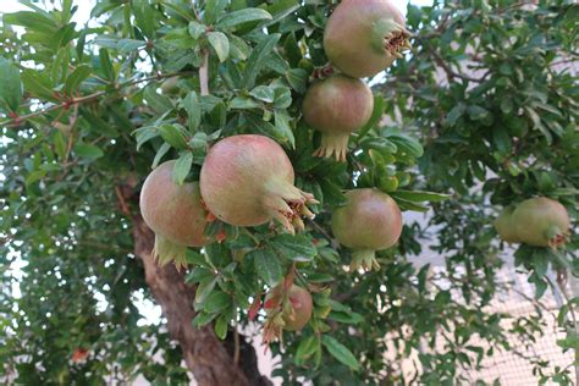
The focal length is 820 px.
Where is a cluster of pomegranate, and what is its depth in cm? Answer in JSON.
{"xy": [535, 222], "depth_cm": 116.0}
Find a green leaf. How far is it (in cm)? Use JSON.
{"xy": [420, 196], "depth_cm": 85.9}
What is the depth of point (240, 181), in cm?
65.5
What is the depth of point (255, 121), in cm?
74.2
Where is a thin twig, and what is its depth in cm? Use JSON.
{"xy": [204, 73], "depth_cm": 75.0}
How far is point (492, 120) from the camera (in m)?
1.317
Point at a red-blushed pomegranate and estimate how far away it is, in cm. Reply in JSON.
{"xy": [252, 183], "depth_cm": 65.9}
